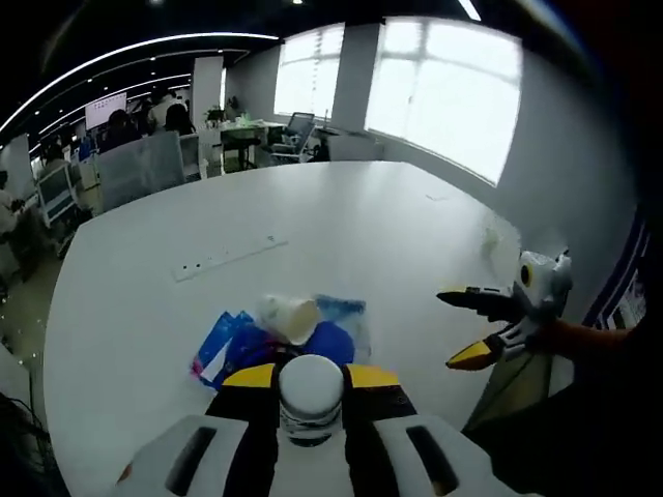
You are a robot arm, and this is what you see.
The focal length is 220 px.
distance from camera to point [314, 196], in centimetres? 65.8 centimetres.
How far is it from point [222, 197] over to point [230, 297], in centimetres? 39.8 centimetres.
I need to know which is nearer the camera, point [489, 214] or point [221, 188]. Point [221, 188].
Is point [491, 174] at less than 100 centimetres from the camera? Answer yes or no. No.
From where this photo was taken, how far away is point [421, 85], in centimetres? 148.6 centimetres.
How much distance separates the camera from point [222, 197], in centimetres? 62.2 centimetres.
